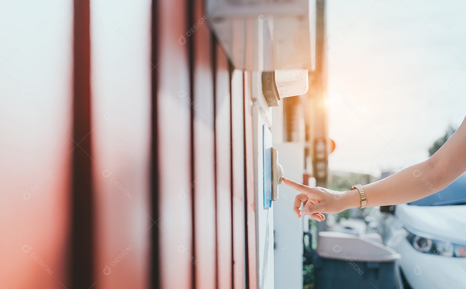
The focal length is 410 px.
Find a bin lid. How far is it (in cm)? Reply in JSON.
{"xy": [353, 248], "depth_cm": 268.3}
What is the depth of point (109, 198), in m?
0.623
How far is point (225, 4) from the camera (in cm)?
87.9
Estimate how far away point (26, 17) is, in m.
0.529
